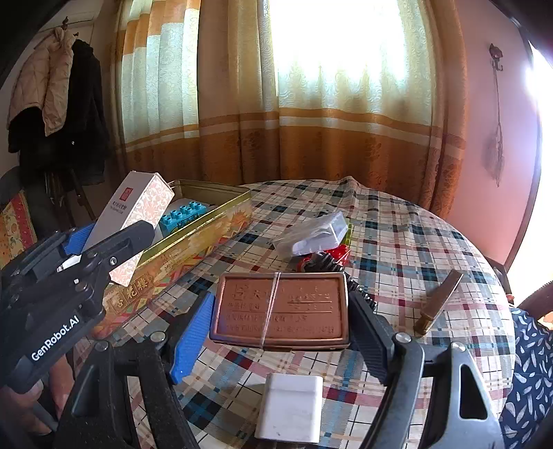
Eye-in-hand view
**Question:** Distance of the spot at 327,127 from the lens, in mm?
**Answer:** 596 millimeters

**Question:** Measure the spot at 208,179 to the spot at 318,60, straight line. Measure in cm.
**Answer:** 60.5 centimeters

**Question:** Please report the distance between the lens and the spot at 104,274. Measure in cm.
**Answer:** 8.4 centimeters

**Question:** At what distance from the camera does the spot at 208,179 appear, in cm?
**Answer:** 78.3 centimeters

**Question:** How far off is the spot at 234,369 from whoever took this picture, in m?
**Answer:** 0.136 meters

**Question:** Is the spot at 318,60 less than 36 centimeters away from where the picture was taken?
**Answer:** no

